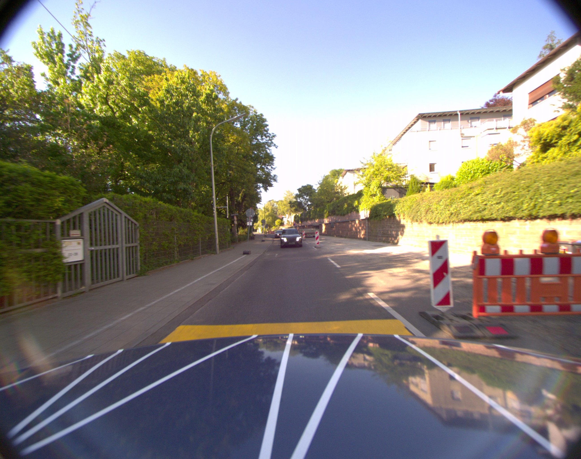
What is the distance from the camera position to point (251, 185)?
25120 millimetres

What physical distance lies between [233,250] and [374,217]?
43.1ft

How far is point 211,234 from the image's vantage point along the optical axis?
13.1 m

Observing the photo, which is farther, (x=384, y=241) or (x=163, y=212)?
(x=384, y=241)

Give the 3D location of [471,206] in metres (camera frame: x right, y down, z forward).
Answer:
(7.78, -1.11, 8.83)

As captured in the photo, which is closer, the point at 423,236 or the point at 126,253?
the point at 126,253

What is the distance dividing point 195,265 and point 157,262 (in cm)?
148

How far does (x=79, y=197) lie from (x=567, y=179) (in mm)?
12980

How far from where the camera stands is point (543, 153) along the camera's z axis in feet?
33.9

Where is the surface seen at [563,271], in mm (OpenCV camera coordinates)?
(3877, 564, 2911)

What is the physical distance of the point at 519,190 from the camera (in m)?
6.96

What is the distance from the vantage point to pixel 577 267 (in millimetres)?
2888

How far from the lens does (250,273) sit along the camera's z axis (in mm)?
8154

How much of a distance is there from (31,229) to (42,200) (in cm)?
60

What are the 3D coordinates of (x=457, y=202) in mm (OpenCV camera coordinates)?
(7877, -1364, 9667)

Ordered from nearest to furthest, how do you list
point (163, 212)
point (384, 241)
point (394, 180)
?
point (163, 212) < point (384, 241) < point (394, 180)

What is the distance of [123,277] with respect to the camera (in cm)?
612

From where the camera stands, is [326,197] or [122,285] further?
[326,197]

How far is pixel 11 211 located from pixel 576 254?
42.7 feet

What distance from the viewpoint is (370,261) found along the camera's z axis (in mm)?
9377

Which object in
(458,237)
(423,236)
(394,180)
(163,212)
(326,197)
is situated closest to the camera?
(163,212)

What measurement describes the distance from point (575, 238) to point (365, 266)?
5.75 m

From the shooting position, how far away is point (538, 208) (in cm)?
626
